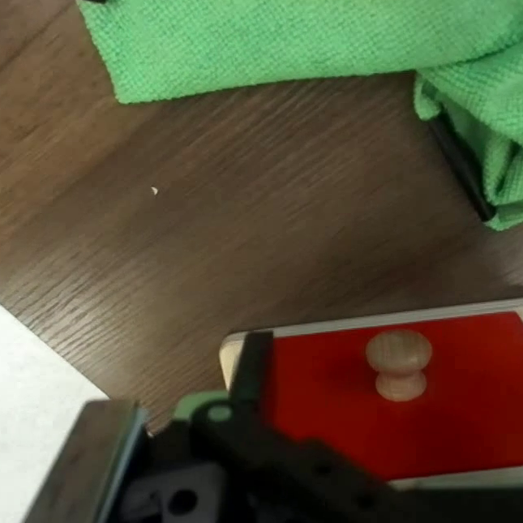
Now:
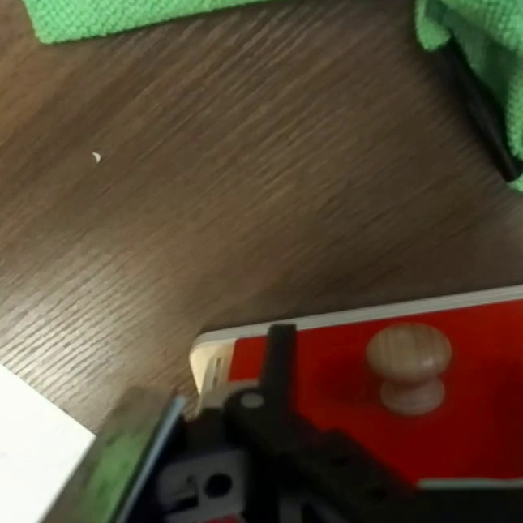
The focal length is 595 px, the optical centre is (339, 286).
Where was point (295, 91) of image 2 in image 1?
[316, 144]
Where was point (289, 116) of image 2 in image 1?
[311, 163]
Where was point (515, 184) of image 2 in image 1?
[489, 223]
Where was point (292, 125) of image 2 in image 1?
[313, 170]
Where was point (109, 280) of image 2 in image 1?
[156, 290]
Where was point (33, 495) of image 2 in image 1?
[32, 486]
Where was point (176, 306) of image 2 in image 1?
[210, 311]
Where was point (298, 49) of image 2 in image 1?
[320, 113]
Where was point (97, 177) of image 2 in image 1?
[154, 206]
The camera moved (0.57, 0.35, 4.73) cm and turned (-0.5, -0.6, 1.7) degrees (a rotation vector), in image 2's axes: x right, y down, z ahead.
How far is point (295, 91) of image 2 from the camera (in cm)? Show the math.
In image 1: (316, 144)
Lens distortion: small
Corrected for the turn = (316, 144) rotated by (0.5, 0.6, -1.7) degrees = (318, 139)
Parallax in y = 139 - 91 = 48 px
Pixels from centre = 139 - 286 = -147 px
Depth = (focal length · move down - pixels from centre · move ahead) / parallax = (595 · 0.35 - (-147) · 4.73) / 48 = (208.25 - (-695.31)) / 48 = 903.56 / 48 = 18.8 cm
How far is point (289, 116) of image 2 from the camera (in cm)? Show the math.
In image 1: (311, 163)
Lens distortion: small
Corrected for the turn = (311, 163) rotated by (0.5, 0.6, -1.7) degrees = (313, 158)
Parallax in y = 158 - 116 = 42 px
Pixels from centre = 158 - 286 = -128 px
Depth = (focal length · move down - pixels from centre · move ahead) / parallax = (595 · 0.35 - (-128) · 4.73) / 42 = (208.25 - (-605.44)) / 42 = 813.69 / 42 = 19.4 cm
